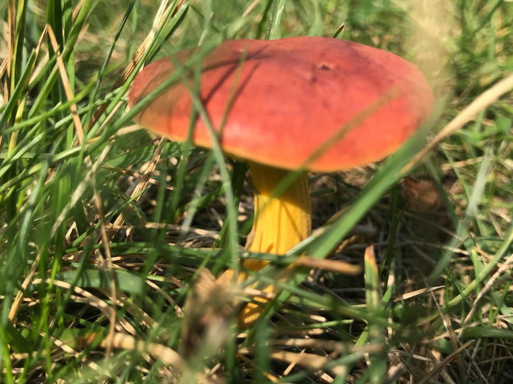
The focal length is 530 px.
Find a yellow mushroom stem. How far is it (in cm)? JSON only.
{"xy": [273, 226], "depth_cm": 11.7}
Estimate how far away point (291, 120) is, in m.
0.088
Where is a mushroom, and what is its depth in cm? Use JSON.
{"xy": [290, 120], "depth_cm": 8.8}
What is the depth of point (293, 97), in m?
0.091
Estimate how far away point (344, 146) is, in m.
0.087
